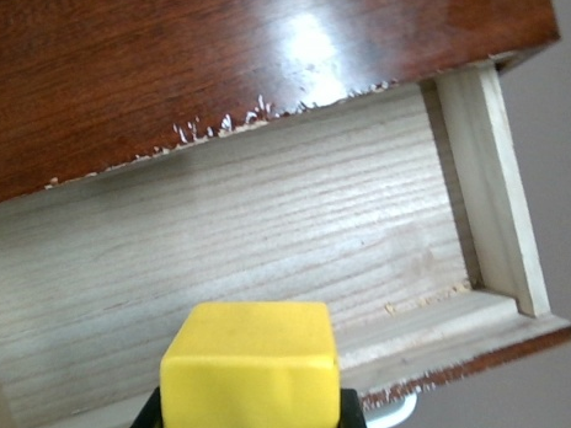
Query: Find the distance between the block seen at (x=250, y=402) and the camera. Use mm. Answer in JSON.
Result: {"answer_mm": 126}
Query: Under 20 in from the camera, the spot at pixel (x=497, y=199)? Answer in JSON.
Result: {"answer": true}
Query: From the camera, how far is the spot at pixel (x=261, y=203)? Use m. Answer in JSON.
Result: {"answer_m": 0.291}
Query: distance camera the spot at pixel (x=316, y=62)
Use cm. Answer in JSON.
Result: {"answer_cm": 20.8}
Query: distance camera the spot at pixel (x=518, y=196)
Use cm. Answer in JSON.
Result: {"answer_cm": 25.9}
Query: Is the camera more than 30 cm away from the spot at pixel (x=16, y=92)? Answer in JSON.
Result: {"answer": false}
